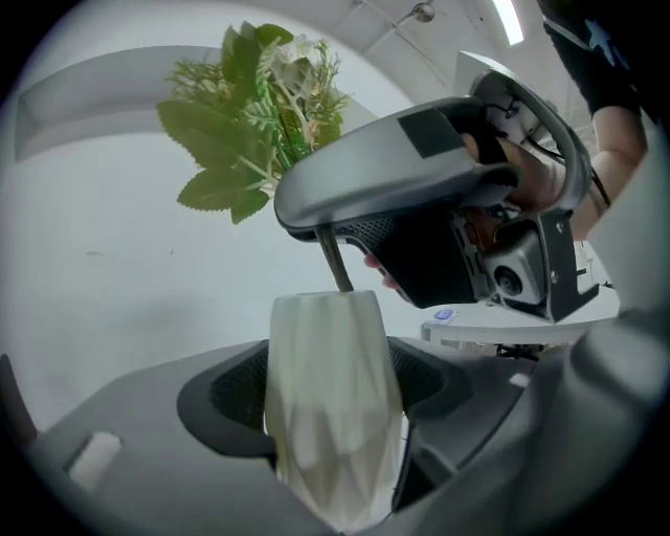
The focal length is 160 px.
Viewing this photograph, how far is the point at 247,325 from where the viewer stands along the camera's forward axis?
0.262 metres

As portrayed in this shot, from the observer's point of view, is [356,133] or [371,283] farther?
[371,283]

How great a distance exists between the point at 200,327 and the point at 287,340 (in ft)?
0.871

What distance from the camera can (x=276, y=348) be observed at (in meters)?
0.064

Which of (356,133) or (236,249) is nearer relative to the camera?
(356,133)

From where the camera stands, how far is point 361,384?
2.18 inches

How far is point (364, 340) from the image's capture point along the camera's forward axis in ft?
0.205

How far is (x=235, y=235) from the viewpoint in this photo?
0.273 metres

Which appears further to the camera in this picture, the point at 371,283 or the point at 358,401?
the point at 371,283

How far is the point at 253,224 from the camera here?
29.6 centimetres

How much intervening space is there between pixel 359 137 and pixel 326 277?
13.09 inches

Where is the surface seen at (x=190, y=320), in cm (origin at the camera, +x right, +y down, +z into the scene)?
(-24.0, 9.6, 20.6)

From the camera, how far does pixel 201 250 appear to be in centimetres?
23.5

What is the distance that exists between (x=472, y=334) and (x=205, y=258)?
855 millimetres

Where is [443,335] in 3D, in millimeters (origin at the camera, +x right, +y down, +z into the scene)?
(480, 307, 567)

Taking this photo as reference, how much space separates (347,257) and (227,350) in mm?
377

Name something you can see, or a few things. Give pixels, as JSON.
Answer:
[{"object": "vase", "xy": [333, 403]}]

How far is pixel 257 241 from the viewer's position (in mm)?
296
